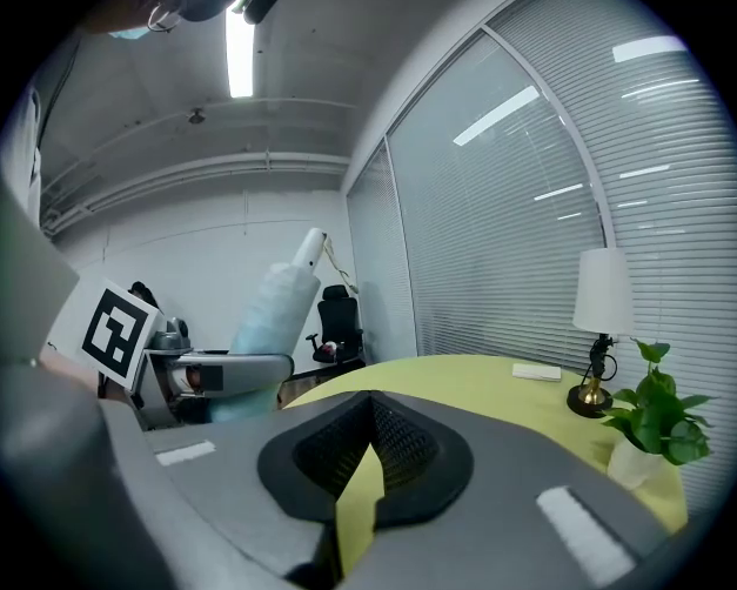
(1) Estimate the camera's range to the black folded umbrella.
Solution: not visible
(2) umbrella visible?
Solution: yes
